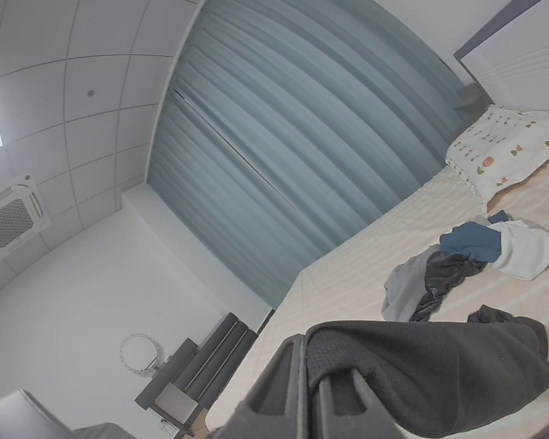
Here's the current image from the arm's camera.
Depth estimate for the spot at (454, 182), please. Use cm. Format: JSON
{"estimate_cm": 76.3}

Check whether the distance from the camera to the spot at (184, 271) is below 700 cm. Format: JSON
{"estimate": true}

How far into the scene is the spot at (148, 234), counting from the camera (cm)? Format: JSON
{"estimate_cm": 293.3}

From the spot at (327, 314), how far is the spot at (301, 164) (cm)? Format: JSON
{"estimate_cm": 126.2}

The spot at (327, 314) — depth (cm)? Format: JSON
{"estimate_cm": 89.8}

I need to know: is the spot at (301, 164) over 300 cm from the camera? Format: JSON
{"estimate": false}

